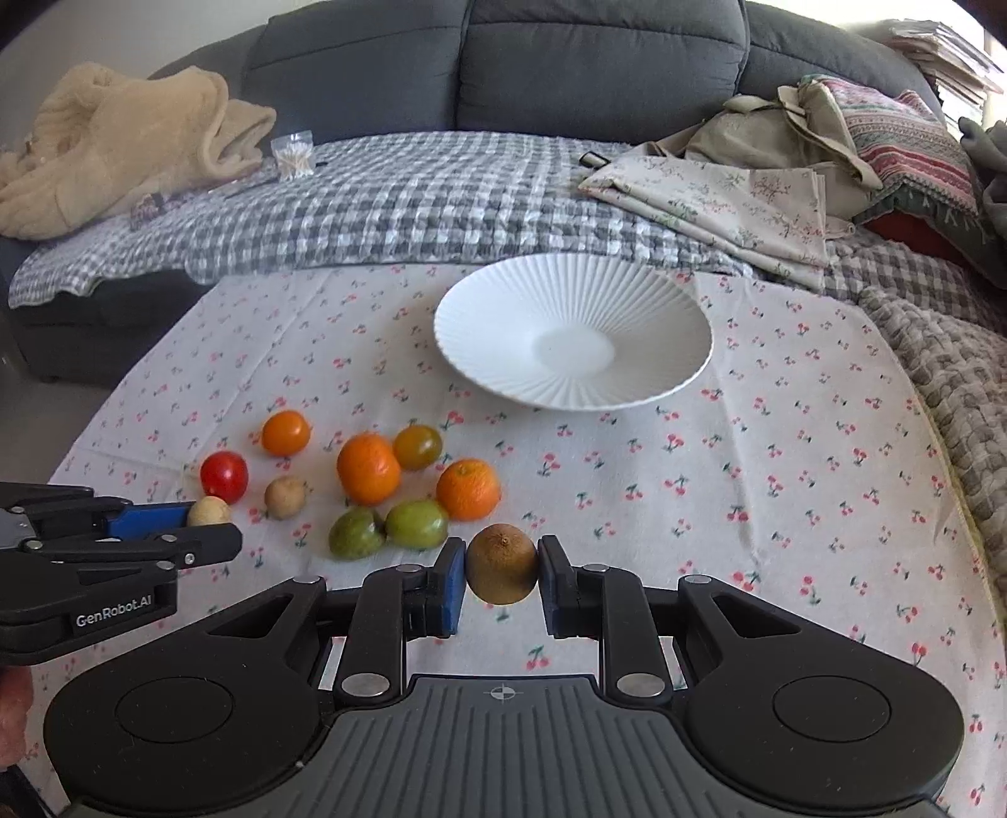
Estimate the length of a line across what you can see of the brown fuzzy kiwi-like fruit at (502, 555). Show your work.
Actual span ≈ 2.4 cm
Opposite edges: (502, 523), (502, 605)
Span in pixels = 605 − 523 = 82 px
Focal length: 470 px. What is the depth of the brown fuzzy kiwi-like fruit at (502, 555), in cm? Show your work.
Depth = focal length × actual span ÷ span in pixels = 470 × 2.4 ÷ 82 = 13.8 cm
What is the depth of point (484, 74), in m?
0.765
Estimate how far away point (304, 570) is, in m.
0.253
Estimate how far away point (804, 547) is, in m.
0.244
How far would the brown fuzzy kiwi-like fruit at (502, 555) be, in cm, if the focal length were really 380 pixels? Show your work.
Depth = focal length × actual span ÷ span in pixels = 380 × 2.4 ÷ 82 = 11.1 cm
